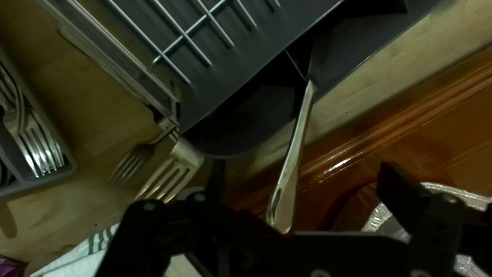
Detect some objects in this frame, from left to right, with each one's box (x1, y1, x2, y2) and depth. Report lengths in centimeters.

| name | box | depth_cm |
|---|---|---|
| gray cutlery tray | [0, 45, 78, 197] | 30.5 |
| silver fork | [14, 86, 58, 175] | 30.0 |
| gray dish rack | [38, 0, 440, 158] | 25.3 |
| silver fork | [108, 118, 178, 188] | 38.2 |
| silver fork | [135, 137, 204, 203] | 21.2 |

